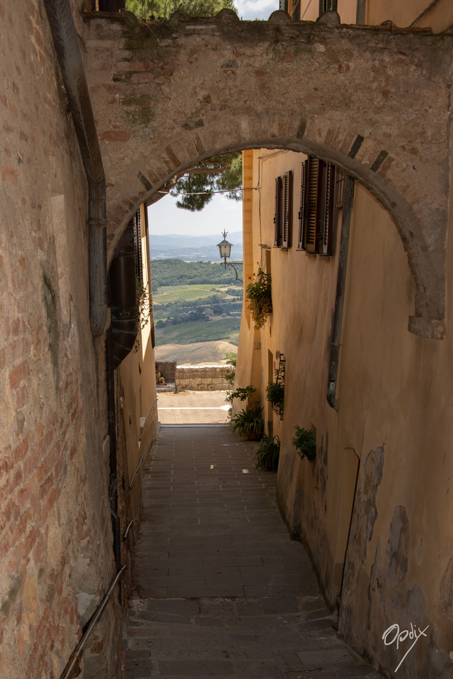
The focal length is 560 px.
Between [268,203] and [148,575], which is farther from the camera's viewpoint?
[268,203]

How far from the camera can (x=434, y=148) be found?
4.11 meters

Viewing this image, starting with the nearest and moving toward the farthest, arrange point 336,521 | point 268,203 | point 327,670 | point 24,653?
point 24,653 → point 327,670 → point 336,521 → point 268,203

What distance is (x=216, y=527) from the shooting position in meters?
8.23

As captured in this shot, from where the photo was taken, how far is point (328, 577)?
632cm

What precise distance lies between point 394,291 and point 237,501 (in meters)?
5.62

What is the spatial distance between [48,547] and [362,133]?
3518 millimetres

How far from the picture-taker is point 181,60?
412 cm

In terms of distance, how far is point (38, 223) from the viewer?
2812 mm

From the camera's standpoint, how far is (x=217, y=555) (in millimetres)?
7354

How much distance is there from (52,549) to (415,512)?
2666 millimetres

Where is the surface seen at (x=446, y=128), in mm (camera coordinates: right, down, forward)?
(1619, -1552, 4090)

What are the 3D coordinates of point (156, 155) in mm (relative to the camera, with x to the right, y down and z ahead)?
(-529, -1394, 4216)

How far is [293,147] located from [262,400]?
10185 mm

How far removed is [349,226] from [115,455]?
11.6 ft

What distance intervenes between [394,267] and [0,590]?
12.8 feet

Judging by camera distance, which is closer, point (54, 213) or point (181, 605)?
point (54, 213)

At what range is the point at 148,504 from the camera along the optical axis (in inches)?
363

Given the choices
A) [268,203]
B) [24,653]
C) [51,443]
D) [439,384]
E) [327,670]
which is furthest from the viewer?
[268,203]

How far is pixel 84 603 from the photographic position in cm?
363

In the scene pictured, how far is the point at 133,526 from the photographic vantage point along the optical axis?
24.4 feet

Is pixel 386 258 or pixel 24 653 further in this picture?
pixel 386 258

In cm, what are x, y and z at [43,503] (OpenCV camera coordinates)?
(-90, 81, 276)
